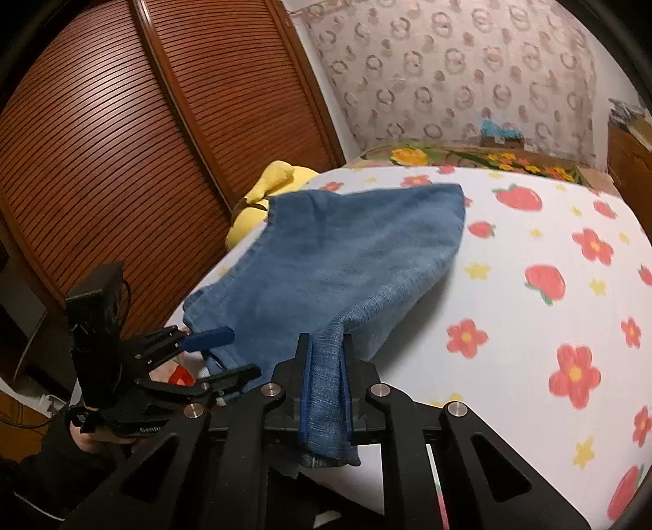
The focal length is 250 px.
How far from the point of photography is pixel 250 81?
79.6cm

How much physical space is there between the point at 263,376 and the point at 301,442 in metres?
0.100

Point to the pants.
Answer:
[326,260]

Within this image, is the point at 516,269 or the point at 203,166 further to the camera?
the point at 203,166

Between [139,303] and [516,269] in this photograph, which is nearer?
[516,269]

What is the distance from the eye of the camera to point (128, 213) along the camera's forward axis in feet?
1.807

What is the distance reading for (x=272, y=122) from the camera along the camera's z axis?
94.7cm

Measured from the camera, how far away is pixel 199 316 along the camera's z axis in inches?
8.29

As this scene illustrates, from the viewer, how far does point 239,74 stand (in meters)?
0.741

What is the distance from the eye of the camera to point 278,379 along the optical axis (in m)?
0.086

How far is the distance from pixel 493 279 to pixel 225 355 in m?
0.211

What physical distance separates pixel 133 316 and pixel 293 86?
1202mm

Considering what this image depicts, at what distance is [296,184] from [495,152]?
112.7 cm

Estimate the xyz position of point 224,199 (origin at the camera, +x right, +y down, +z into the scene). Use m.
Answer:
(-0.355, -0.274, 0.823)

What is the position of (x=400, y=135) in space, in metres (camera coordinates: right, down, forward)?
(0.617, -1.189, 1.850)

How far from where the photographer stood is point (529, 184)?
236 millimetres

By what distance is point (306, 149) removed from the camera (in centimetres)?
116.5
